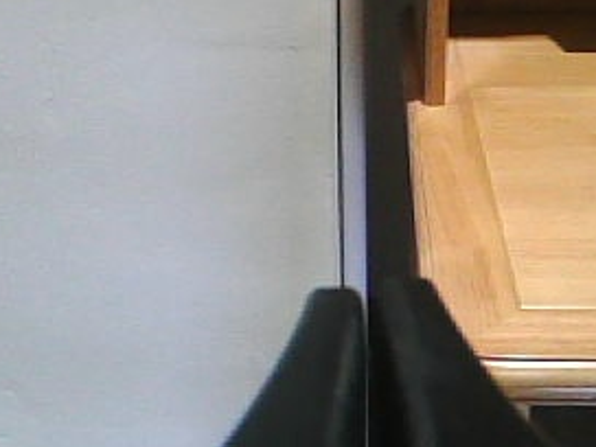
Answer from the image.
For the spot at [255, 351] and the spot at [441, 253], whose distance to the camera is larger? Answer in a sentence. The spot at [255, 351] is the more distant one.
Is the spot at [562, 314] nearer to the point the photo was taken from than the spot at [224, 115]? yes
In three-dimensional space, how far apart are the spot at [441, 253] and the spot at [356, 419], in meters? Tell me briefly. Somewhere around 0.499 m.
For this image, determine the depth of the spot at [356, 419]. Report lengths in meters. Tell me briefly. 0.093 m, roughly.
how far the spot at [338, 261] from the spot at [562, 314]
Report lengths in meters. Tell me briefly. Estimated: 0.313 m.
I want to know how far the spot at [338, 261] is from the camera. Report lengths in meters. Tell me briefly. Somewhere near 0.829 m.
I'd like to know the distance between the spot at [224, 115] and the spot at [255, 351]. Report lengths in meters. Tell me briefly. Estimated: 0.201 m.
